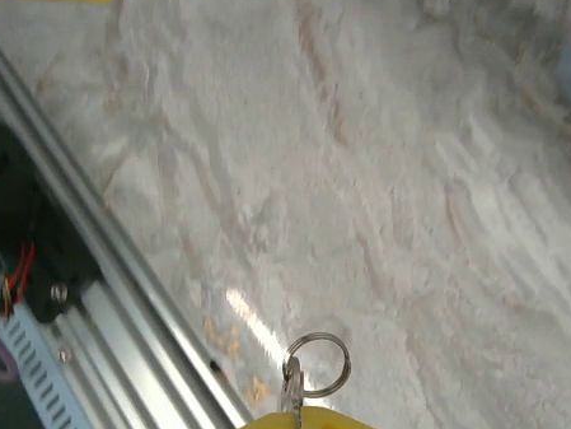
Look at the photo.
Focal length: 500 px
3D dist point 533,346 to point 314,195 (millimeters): 162
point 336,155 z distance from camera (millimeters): 337
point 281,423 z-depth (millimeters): 82
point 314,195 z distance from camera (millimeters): 338
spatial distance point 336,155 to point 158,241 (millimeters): 152
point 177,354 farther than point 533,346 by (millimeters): 90
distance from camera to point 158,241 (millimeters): 384
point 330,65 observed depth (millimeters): 352
